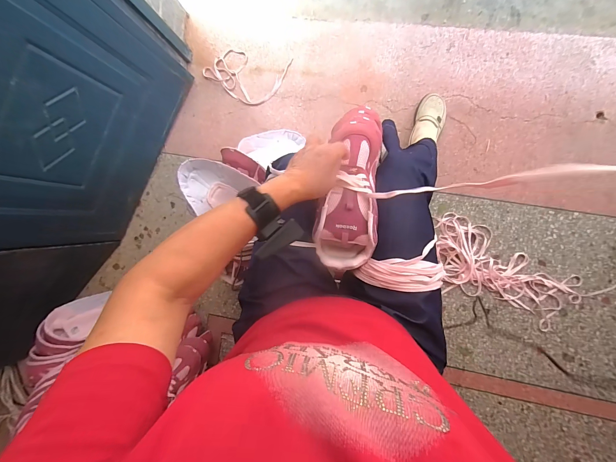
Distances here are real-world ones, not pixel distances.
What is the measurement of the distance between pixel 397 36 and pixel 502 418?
129.9 centimetres

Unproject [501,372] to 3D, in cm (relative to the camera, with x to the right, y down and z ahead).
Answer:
(61.6, 45.0, 89.9)

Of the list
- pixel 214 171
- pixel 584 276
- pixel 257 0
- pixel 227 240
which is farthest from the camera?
pixel 257 0

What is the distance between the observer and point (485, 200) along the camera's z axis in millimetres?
881

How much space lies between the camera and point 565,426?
895 millimetres

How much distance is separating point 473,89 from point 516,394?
0.98 m

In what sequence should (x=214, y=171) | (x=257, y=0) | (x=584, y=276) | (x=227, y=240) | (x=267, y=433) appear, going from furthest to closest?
(x=257, y=0), (x=584, y=276), (x=214, y=171), (x=227, y=240), (x=267, y=433)

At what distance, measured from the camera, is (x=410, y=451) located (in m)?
0.18

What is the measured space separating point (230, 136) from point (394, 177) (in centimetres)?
71.3

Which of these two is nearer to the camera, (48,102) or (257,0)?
(48,102)

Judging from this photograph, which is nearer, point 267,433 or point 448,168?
point 267,433

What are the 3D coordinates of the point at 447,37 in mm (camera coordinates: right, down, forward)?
(456, -633, 921)

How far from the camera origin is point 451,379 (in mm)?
910

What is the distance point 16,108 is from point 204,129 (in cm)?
49.0

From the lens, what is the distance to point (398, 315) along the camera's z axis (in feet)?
1.50

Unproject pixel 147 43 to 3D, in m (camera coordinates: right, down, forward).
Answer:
(-0.462, -0.540, 0.811)

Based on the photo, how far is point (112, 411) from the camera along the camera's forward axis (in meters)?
0.18

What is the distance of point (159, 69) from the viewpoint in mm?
873

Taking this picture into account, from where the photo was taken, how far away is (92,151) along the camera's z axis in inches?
30.74

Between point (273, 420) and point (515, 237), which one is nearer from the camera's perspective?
point (273, 420)

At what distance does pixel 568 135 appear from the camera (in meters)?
0.88

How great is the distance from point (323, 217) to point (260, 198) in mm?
148

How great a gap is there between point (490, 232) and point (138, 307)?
0.96 metres
